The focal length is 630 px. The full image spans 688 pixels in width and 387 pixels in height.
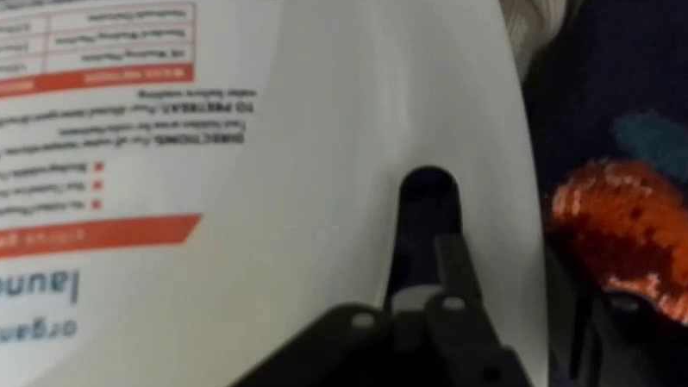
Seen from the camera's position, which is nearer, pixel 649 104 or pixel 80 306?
pixel 80 306

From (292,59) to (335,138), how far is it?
2.3cm

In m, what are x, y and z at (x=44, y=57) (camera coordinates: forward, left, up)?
(0.157, 0.071, 0.032)

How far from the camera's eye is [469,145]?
0.520 feet

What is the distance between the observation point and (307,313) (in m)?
0.143

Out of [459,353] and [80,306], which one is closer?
[459,353]

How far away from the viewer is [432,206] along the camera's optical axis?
0.157m

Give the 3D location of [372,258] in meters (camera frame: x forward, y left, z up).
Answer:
(0.150, -0.007, -0.015)

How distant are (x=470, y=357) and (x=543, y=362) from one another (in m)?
0.060

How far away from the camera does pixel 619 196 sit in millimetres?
229

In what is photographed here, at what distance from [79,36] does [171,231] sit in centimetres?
5.5

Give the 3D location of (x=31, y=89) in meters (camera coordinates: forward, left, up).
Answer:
(0.155, 0.073, 0.024)

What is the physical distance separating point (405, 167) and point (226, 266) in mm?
50

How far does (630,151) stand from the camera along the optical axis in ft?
0.792

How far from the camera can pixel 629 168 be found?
235 millimetres

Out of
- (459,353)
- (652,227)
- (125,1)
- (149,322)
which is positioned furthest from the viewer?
(652,227)

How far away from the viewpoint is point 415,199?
0.517ft

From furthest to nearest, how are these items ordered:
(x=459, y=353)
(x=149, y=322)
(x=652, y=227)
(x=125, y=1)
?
(x=652, y=227) → (x=125, y=1) → (x=149, y=322) → (x=459, y=353)

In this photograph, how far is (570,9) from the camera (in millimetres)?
249

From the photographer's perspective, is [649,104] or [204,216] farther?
[649,104]

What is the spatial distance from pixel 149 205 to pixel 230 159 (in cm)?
2.0

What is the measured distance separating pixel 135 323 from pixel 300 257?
0.122ft

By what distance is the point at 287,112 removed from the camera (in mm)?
152
